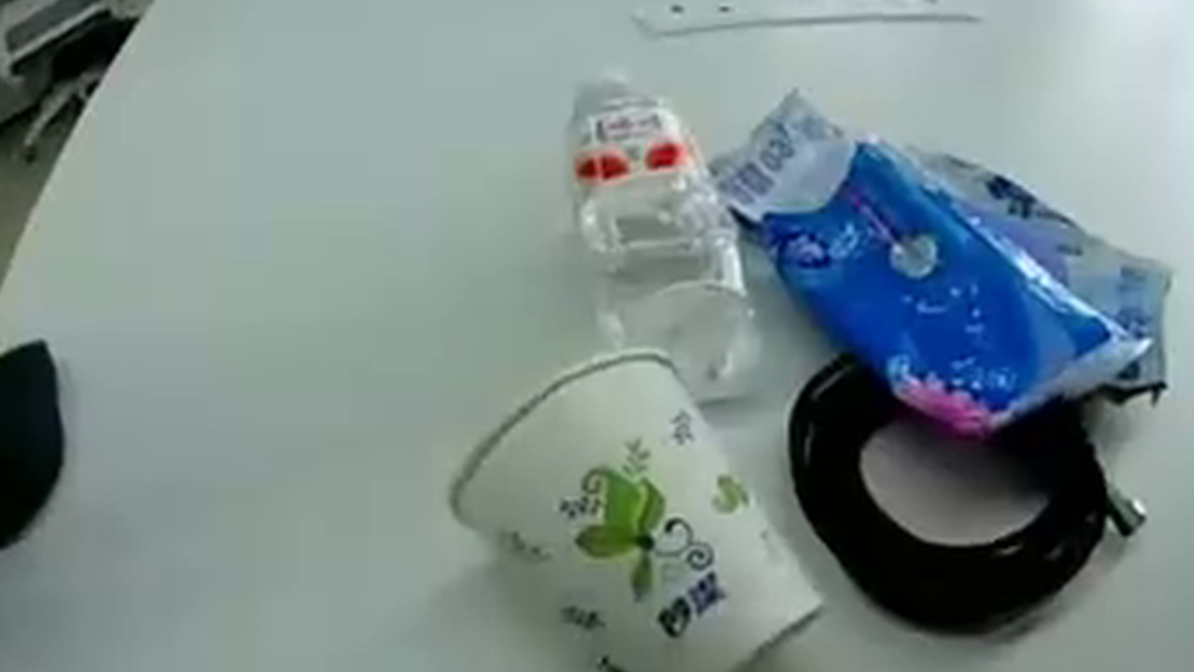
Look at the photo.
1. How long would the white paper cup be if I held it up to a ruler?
8.0cm.
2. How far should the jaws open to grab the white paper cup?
5.7cm.
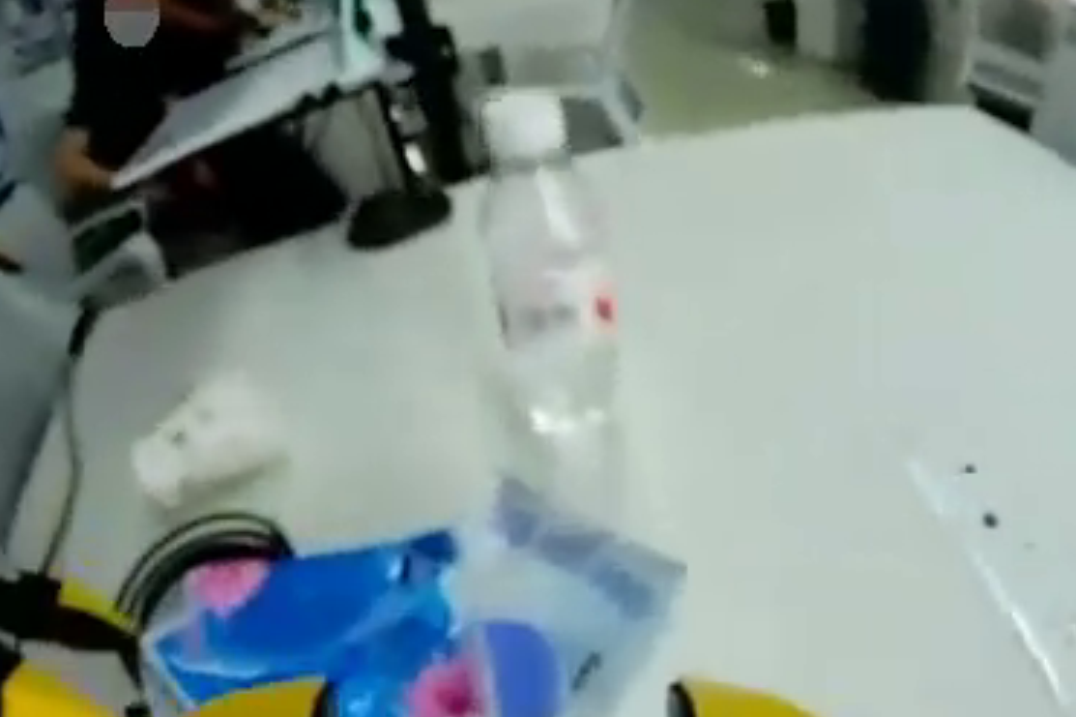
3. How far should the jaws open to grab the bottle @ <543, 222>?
5.0cm.
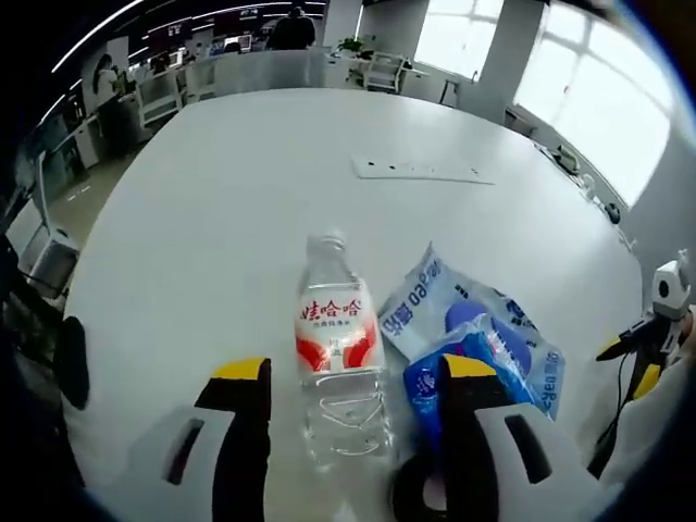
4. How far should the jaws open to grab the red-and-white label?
4.6cm.
